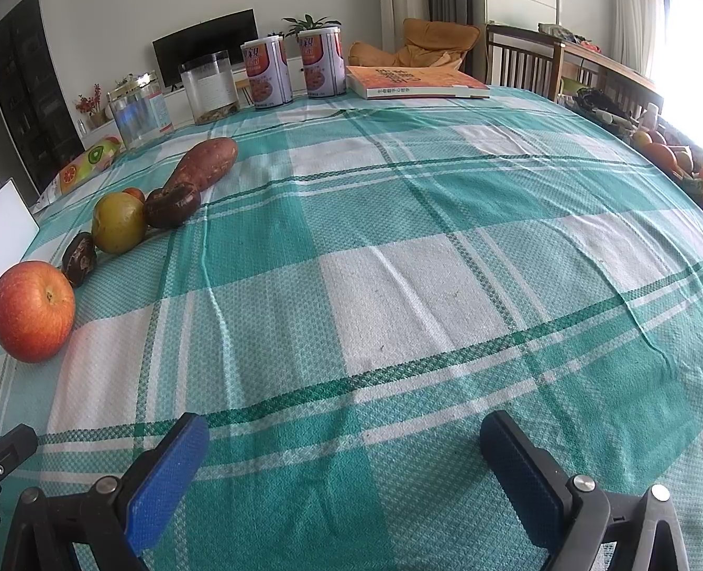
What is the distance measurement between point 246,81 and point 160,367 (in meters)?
0.487

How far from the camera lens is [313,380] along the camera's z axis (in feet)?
0.408

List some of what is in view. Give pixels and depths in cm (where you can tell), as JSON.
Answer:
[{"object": "apple", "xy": [32, 318]}, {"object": "dark fruit", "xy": [79, 257], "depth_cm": 17.7}, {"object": "book", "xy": [410, 83], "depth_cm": 41.1}, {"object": "sweet potato", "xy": [204, 165], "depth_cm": 24.2}, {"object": "yellow-green fruit", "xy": [119, 221], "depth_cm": 18.7}]

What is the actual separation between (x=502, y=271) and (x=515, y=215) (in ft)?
0.203

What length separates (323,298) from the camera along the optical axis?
155 millimetres

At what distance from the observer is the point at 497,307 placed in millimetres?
145

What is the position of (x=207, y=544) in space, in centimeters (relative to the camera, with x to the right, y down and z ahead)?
(-5.1, 9.0, 7.8)

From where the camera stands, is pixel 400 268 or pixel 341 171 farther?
pixel 341 171

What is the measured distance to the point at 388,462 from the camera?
0.100 metres

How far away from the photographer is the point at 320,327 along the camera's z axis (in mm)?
143

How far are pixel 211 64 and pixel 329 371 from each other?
1.672 feet

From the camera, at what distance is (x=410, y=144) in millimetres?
280

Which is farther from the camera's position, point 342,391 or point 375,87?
point 375,87

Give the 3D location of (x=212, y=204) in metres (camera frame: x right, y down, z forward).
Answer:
(-0.108, -0.066, 0.233)

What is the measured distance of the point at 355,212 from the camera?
0.684 ft

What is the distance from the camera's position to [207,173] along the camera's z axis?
0.805ft

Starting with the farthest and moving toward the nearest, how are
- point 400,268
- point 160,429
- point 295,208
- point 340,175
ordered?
point 340,175 → point 295,208 → point 400,268 → point 160,429

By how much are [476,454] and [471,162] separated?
0.236m
